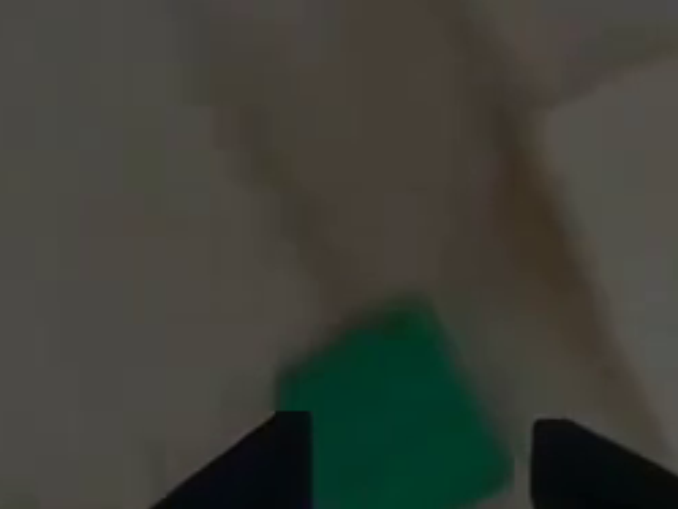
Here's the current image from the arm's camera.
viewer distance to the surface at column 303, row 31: 15 cm
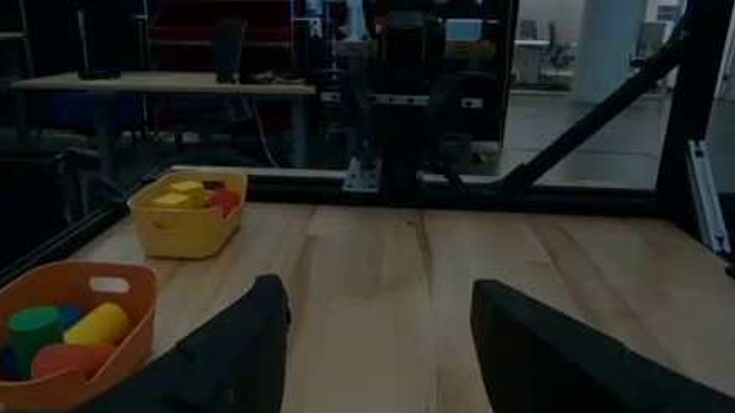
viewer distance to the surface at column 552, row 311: 9 cm
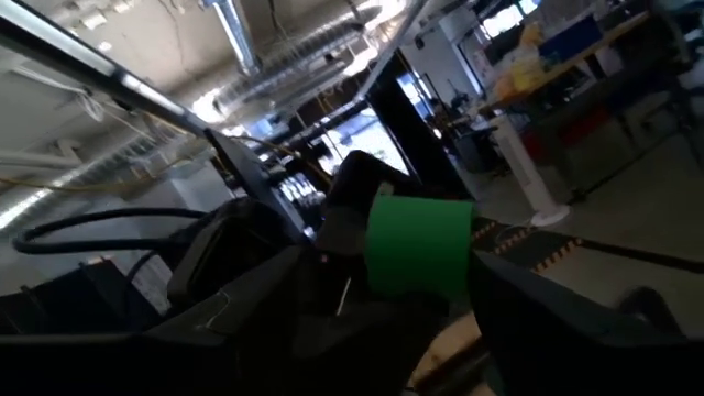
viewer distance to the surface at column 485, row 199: 404 cm
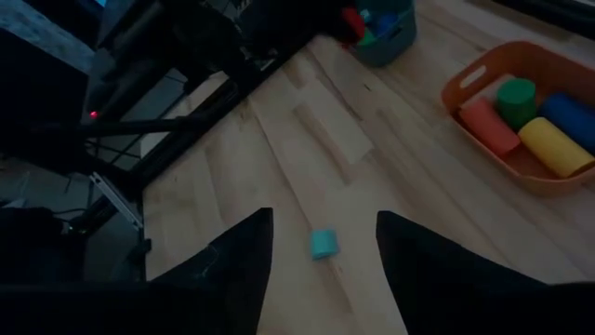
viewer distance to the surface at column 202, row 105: 69 cm
